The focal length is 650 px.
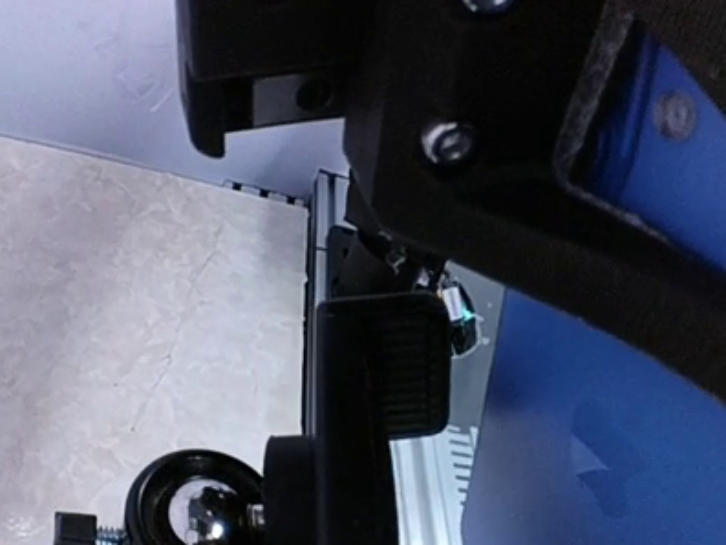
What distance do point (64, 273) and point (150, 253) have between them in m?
0.078

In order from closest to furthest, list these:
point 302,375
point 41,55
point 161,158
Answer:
point 302,375 → point 41,55 → point 161,158

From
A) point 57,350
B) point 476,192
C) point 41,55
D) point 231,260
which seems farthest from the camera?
point 41,55

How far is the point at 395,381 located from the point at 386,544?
0.140ft

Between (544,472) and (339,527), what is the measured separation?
1.62 inches

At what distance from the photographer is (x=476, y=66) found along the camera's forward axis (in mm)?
69

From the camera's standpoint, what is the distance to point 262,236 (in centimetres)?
58.7

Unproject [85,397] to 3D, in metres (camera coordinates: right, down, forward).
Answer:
(-0.179, 0.077, 0.382)

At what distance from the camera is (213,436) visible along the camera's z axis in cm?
39.6

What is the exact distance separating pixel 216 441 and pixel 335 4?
0.356m

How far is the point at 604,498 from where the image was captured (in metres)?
0.088

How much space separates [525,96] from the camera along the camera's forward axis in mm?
73

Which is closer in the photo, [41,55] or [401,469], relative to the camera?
[401,469]

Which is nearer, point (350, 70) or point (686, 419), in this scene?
point (686, 419)

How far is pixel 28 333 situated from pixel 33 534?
0.154 meters

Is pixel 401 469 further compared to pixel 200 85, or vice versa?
pixel 401 469

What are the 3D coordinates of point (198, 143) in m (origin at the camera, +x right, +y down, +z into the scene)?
(-0.026, -0.020, 0.098)

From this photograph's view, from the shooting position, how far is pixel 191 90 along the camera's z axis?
0.295 feet

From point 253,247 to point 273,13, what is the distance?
0.498 metres

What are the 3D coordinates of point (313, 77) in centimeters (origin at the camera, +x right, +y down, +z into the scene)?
(-0.8, -2.9, 9.5)

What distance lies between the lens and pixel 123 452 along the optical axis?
0.362 m

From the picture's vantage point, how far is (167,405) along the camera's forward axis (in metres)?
0.404

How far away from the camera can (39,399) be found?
36.8 centimetres
